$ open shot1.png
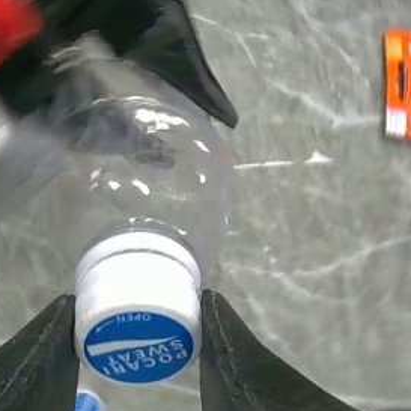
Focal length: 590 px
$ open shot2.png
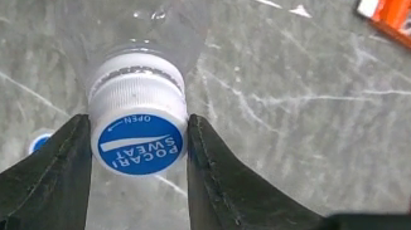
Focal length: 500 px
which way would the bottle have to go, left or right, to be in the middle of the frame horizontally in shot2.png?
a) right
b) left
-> a) right
